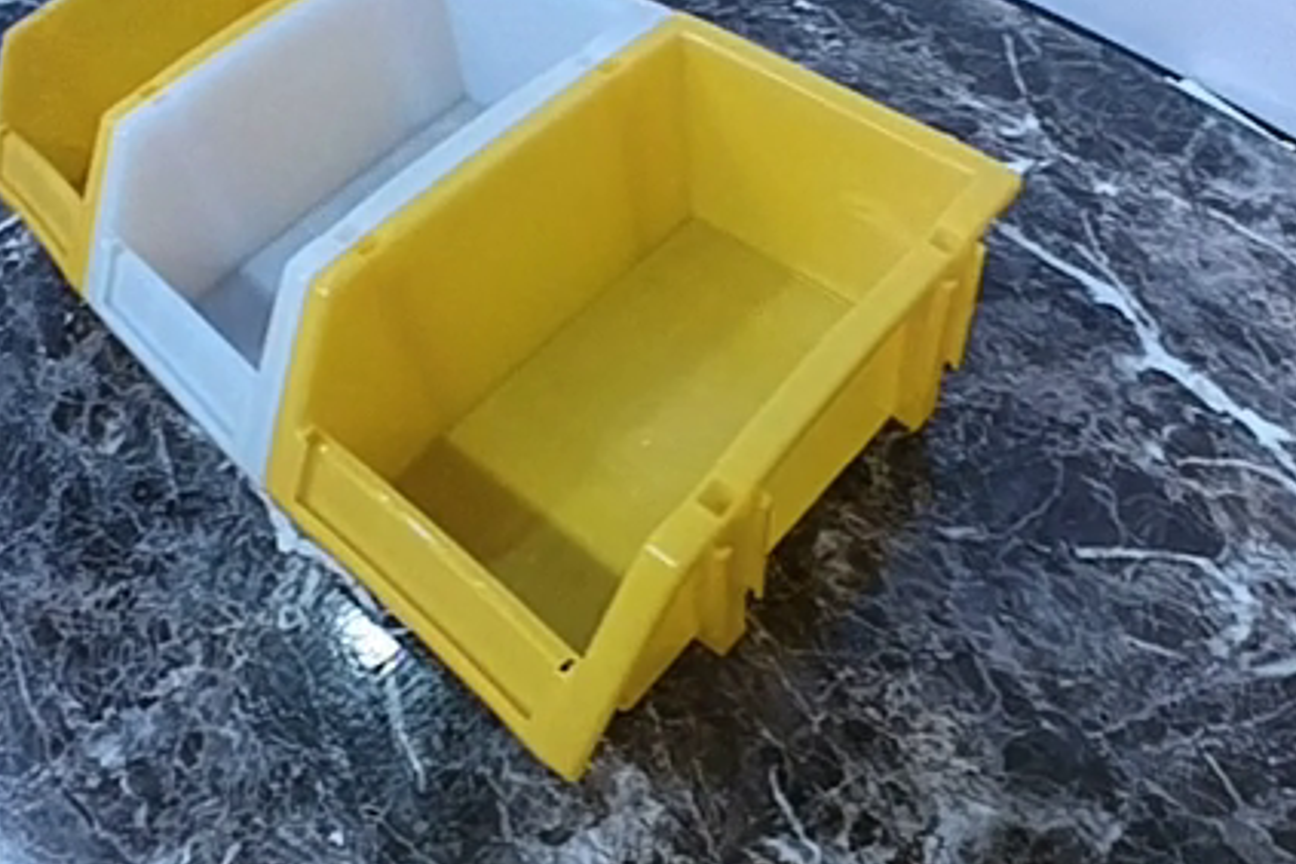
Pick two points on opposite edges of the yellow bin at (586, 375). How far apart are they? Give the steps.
Physical span ≈ 18.1 cm
Opposite edges: (386, 601), (874, 106)
Apparent span = √((874 - 386)² + (601 - 106)²) = 695 px
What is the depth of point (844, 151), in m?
0.286
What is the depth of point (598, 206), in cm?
31.2
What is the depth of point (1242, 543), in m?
0.278
